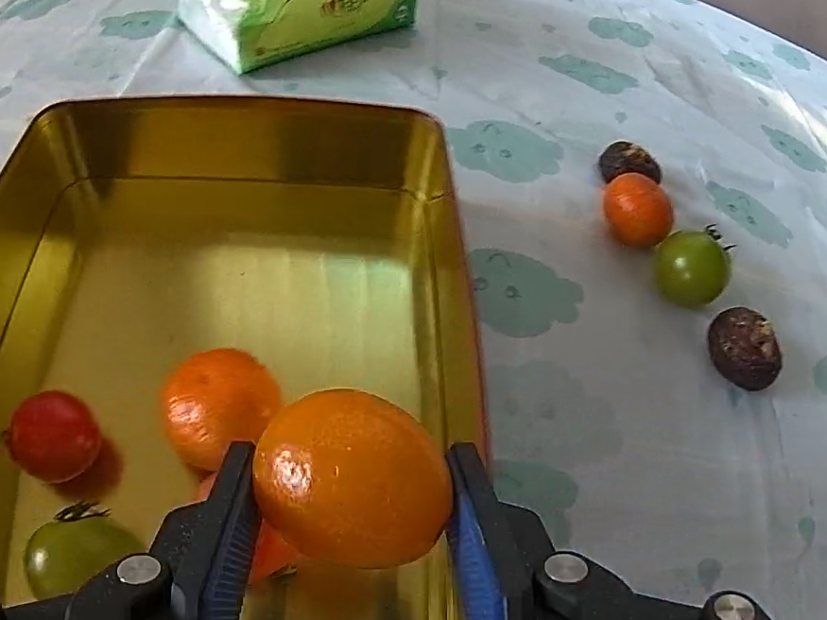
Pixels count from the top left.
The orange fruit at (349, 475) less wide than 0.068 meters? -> yep
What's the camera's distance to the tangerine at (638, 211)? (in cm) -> 24.5 centimeters
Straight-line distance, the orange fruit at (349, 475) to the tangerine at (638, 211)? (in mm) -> 211 millimeters
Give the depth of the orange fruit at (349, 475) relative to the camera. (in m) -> 0.100 meters
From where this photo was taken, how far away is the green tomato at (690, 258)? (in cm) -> 22.5 centimeters
